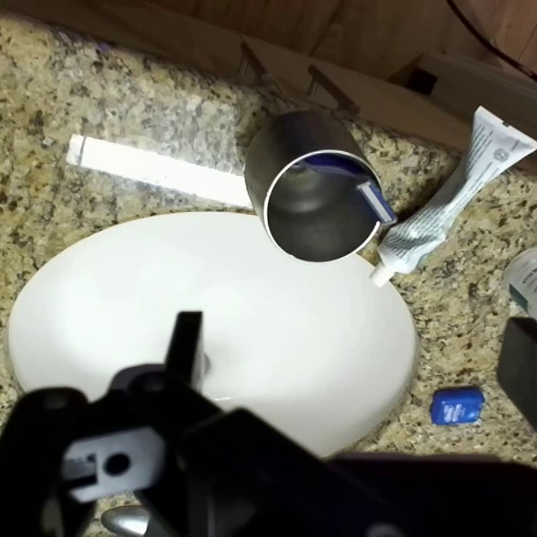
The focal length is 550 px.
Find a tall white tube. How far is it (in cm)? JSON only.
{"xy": [503, 144], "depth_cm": 42.5}
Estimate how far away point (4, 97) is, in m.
0.405
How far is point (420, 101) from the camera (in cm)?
113.5
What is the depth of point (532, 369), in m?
0.144
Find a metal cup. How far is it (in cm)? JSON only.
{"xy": [313, 189], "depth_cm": 43.8}
